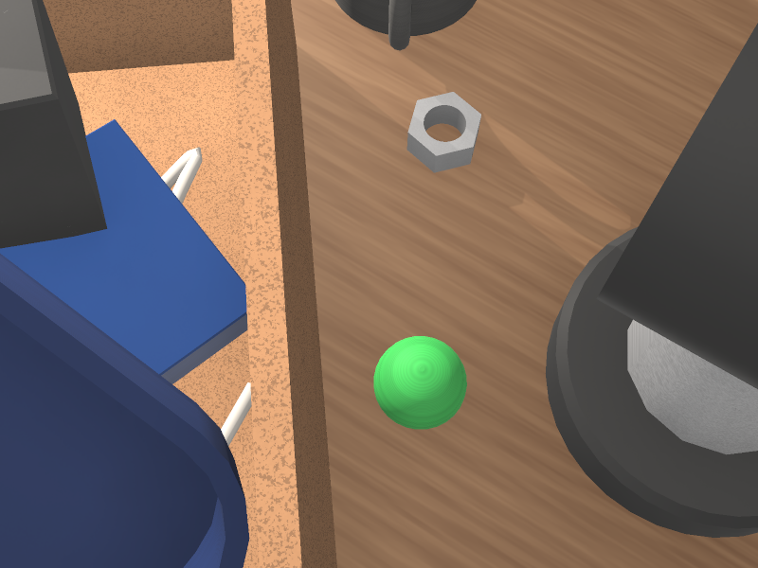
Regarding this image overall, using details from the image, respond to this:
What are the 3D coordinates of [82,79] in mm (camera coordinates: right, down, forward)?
(-150, -104, 490)

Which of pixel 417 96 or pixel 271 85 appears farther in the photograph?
pixel 417 96

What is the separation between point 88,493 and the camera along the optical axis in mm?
314

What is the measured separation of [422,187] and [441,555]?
0.569 feet

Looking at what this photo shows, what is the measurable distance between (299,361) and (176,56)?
0.282 metres

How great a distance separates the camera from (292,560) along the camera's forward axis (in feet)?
0.627

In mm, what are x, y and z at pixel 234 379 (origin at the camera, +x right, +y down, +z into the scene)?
(-64, 42, 430)

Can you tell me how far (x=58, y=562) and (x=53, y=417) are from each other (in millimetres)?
48

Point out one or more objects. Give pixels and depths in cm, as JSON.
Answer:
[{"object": "nut", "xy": [448, 115], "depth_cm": 47.5}]

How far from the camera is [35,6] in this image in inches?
12.54

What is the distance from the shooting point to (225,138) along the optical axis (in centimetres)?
47.7

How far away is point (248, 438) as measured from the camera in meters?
0.420

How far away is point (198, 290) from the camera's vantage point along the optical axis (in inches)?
15.52

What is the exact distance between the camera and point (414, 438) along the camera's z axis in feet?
1.389

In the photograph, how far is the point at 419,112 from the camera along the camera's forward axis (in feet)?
1.529

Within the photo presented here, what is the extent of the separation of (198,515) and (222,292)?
105 millimetres

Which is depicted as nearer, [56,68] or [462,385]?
[56,68]

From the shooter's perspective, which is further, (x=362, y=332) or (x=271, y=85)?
(x=362, y=332)
